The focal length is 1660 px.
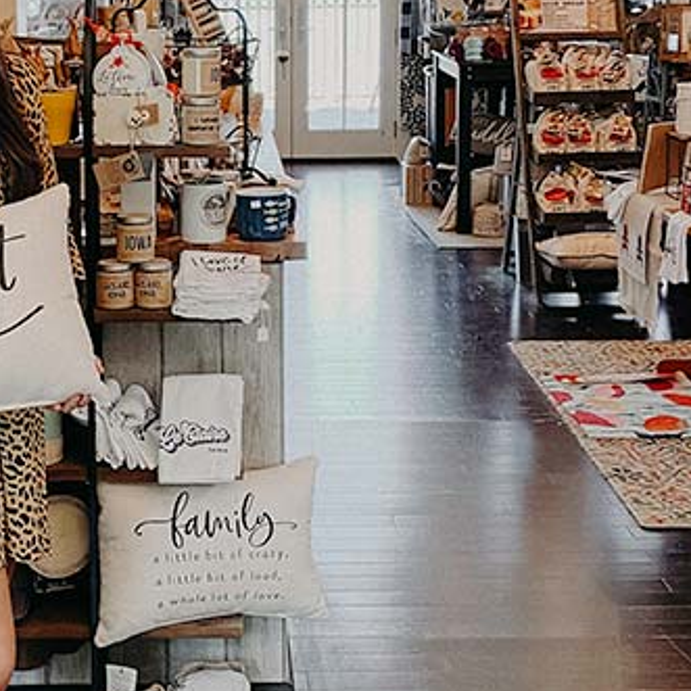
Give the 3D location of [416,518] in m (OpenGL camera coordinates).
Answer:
(0.19, -0.46, -4.54)

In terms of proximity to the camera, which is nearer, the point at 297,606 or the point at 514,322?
the point at 297,606

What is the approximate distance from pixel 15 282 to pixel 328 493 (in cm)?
256

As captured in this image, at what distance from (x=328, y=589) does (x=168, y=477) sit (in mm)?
1089

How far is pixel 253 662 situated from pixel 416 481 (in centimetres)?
152

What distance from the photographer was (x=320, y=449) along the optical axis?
5173mm

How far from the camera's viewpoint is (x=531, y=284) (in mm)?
7439

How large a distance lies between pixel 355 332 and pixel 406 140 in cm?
456

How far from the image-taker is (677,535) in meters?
4.45

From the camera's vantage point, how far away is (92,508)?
10.1 ft

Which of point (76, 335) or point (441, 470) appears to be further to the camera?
point (441, 470)

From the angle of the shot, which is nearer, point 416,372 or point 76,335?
point 76,335

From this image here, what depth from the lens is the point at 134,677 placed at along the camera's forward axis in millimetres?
3188

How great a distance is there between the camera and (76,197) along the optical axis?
3404 millimetres

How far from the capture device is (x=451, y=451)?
16.8ft

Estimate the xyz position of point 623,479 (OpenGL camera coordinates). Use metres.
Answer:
(0.79, -0.38, -4.87)

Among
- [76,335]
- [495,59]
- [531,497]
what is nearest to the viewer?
[76,335]

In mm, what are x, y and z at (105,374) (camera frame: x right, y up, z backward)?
(-471, -58, -3237)

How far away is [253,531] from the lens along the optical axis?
10.2 ft

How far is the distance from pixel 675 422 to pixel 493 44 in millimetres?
3382

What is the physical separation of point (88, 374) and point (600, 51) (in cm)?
545

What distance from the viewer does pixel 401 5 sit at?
11.0 m

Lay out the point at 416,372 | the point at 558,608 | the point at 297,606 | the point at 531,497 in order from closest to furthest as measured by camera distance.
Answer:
the point at 297,606, the point at 558,608, the point at 531,497, the point at 416,372
